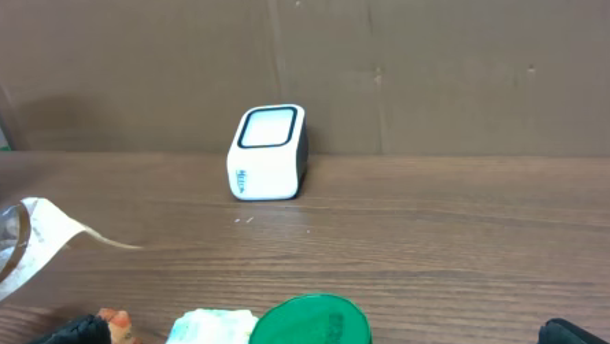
* **lens-to-surface at (x=381, y=51) distance:** 586mm
* **line length the surface at (x=248, y=162) to the surface at (x=465, y=40):** 307mm
* **the surface at (x=425, y=37) depth (from camera):** 557mm
* **viewer distance to the surface at (x=331, y=189):** 570mm
* **the surface at (x=381, y=51) ↔ the surface at (x=331, y=189) distance:** 195mm
* **Euclidean distance the surface at (x=229, y=206) to the surface at (x=425, y=37):** 328mm
* **the surface at (x=465, y=40) observed depth:** 540mm
* **the surface at (x=590, y=165) range from camera:** 529mm
